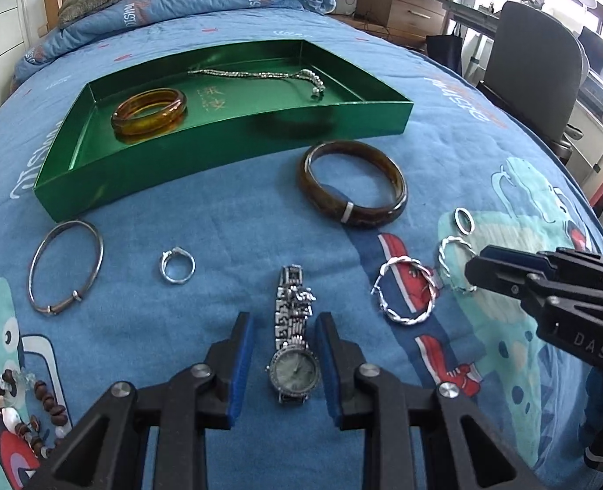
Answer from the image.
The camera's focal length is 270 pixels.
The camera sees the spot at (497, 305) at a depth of 5.6 in.
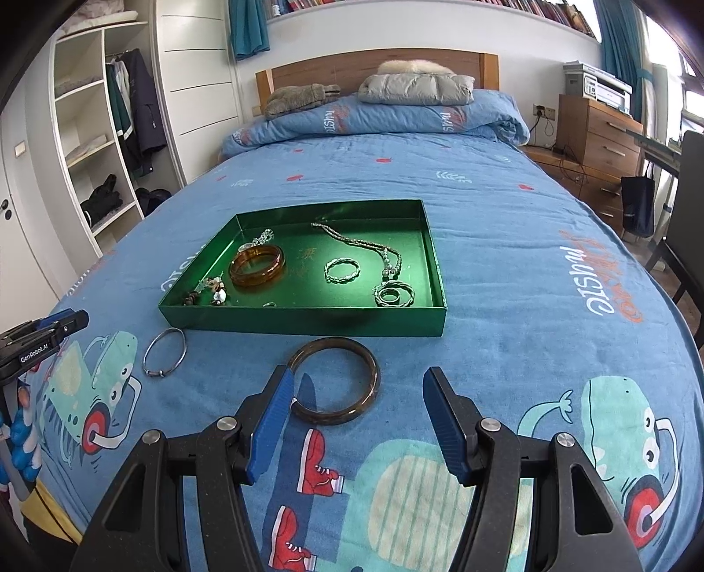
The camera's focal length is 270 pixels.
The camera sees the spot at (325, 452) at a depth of 6.5 in.
